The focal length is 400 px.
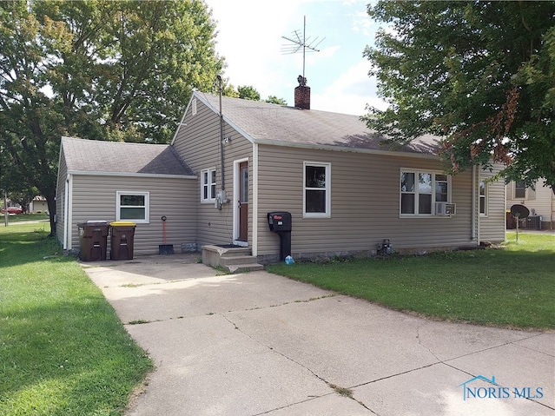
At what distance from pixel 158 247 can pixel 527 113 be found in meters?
10.9

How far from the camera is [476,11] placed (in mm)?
7696

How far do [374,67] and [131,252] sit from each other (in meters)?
8.73

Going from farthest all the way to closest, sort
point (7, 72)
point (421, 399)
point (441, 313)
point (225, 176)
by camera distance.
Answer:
point (7, 72), point (225, 176), point (441, 313), point (421, 399)

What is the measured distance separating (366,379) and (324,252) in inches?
291

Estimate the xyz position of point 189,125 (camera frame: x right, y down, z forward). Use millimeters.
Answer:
(-3282, -3085, 14796)

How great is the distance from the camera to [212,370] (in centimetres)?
374

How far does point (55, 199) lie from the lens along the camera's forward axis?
2025 centimetres

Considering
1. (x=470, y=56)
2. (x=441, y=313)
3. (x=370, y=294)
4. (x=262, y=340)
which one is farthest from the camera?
(x=470, y=56)

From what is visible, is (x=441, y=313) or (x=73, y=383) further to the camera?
(x=441, y=313)

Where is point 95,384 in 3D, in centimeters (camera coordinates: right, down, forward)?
(-153, 147, 331)

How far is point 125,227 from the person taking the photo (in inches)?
457

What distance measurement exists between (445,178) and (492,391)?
11035 millimetres

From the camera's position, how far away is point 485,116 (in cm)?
882

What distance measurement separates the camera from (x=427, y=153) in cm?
1262

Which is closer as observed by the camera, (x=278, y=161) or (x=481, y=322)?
(x=481, y=322)

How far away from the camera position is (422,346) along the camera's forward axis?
4.36 metres

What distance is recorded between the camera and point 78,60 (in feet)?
68.0

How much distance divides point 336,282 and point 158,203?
780 centimetres

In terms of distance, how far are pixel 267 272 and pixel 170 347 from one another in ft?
16.2

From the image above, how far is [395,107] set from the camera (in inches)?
436

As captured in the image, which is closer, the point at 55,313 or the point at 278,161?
the point at 55,313

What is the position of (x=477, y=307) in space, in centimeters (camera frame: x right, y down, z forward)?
(292, 145, 578)
